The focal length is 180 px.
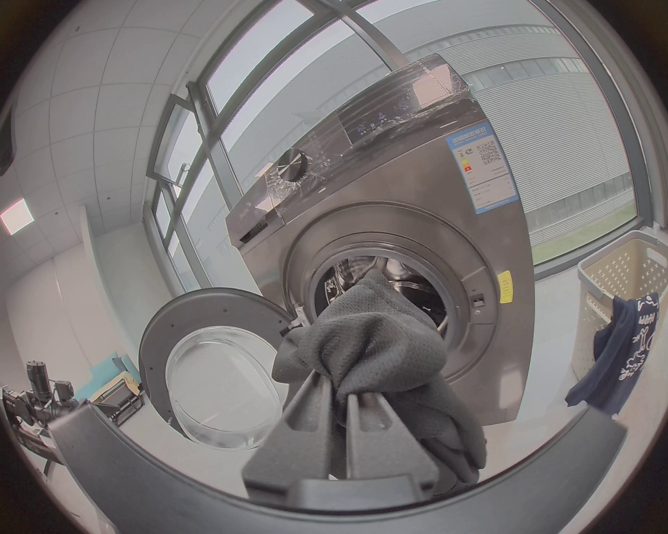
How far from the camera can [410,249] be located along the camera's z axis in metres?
0.270

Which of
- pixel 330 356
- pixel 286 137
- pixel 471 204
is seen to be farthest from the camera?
pixel 286 137

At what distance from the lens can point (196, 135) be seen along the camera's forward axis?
54.13 inches

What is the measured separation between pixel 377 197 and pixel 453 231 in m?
0.120

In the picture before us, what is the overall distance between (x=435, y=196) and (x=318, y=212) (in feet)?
0.612

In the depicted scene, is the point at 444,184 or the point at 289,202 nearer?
the point at 444,184

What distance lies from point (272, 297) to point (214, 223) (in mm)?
1803

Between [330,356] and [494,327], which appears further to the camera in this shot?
[494,327]

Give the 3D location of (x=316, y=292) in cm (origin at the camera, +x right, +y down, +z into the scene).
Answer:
(-4.1, 5.8, 39.8)

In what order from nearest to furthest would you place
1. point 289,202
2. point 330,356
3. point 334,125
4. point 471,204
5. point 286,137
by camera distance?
point 330,356
point 471,204
point 334,125
point 289,202
point 286,137

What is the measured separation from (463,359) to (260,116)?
176.9 cm

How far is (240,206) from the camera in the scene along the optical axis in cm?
39.5

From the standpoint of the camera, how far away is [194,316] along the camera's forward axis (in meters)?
0.322

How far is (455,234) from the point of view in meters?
0.225

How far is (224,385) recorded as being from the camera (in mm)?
322

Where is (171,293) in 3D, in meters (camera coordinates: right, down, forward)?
(-3.141, 0.524, 2.730)

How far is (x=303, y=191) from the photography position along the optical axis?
0.981 feet

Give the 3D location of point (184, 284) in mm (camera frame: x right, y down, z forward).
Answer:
(-2860, 331, 2819)

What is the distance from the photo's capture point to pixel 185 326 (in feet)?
1.023

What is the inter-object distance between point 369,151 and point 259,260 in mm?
347

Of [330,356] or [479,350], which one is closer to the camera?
[330,356]

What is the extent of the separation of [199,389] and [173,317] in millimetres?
176

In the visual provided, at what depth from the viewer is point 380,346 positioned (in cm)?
6.9
